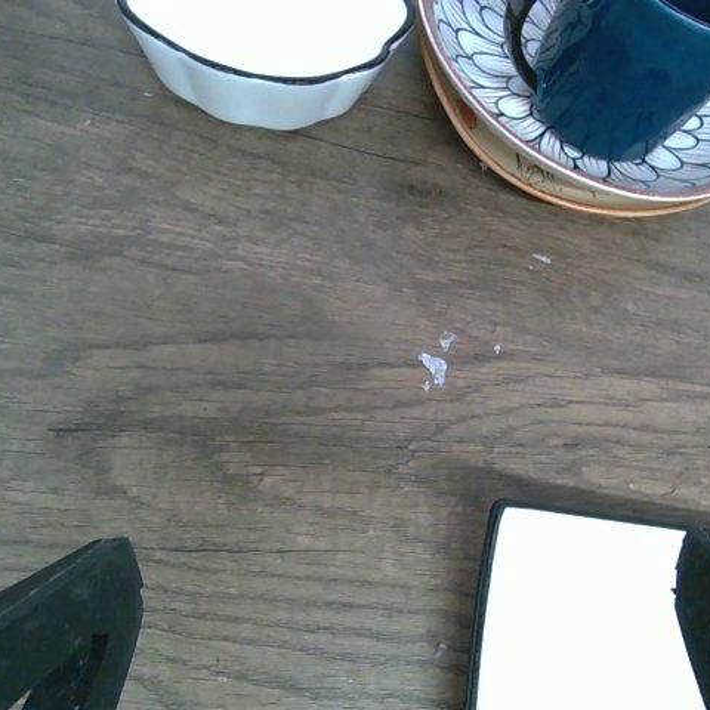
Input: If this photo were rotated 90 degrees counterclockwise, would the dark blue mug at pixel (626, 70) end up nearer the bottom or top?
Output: Top.
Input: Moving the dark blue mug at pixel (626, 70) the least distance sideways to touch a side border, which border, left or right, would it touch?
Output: Right.
